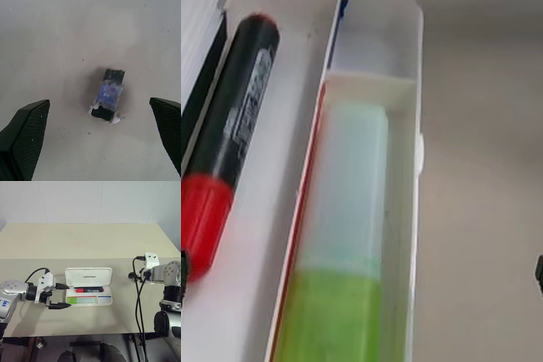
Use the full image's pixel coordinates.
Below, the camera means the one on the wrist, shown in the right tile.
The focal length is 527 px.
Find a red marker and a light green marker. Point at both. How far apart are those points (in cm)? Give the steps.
Red marker: at (218, 142), depth: about 17.3 cm
Light green marker: at (339, 264), depth: about 15.8 cm
Gap in the image plane: about 5.6 cm
Depth gap = 17.3 - 15.8 = 1.5 cm
Distance = sqrt(gap in the image plane^2 + depth gap^2) = sqrt(5.6^2 + 1.5^2) = 5.8 cm
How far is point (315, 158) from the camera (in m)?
0.183
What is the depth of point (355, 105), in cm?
19.8
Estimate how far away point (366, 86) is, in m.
0.199
